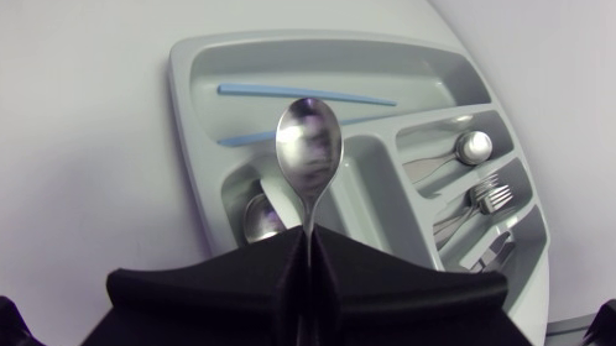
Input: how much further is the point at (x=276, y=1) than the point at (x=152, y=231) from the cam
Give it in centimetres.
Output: 11.9 centimetres
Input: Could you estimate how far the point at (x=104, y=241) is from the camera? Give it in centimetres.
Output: 12.3 centimetres
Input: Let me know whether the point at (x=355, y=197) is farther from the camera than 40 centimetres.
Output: no
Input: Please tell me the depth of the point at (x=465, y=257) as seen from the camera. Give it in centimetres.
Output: 21.0 centimetres
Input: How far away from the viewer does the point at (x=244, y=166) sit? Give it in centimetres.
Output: 14.2 centimetres
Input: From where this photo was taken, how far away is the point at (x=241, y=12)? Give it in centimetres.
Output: 22.9 centimetres
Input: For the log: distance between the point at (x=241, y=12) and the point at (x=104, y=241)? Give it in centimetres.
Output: 22.3 centimetres
